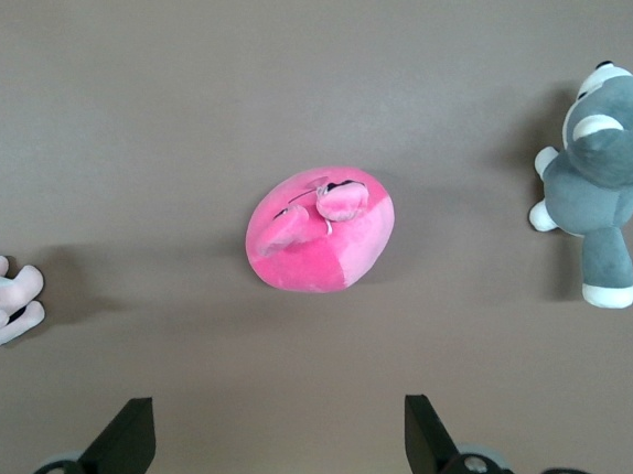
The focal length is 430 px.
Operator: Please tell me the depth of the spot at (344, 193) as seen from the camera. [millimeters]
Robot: 415 millimeters
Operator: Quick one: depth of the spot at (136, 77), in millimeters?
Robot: 578 millimeters
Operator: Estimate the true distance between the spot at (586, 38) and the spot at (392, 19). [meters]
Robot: 0.248 meters
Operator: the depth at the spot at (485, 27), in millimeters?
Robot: 557 millimeters
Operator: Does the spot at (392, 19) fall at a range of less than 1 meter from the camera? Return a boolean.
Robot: True
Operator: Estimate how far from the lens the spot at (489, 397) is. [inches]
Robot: 24.8 inches
